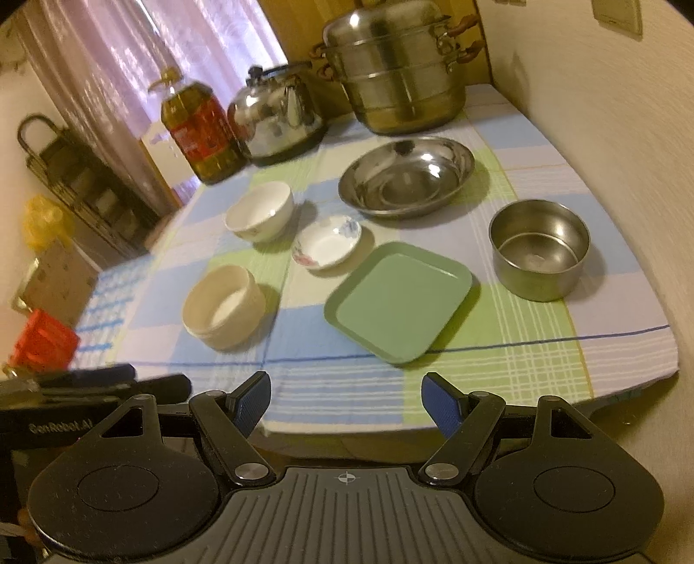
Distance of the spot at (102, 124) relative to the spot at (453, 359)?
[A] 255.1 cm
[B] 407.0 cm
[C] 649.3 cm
A
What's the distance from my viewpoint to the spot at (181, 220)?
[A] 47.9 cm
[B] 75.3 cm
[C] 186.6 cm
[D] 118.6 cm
B
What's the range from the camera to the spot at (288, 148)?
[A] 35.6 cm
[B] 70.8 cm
B
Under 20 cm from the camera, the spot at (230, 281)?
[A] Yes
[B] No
B
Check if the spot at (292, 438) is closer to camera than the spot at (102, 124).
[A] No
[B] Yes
B
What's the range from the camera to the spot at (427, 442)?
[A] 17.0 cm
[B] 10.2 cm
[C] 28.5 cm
C
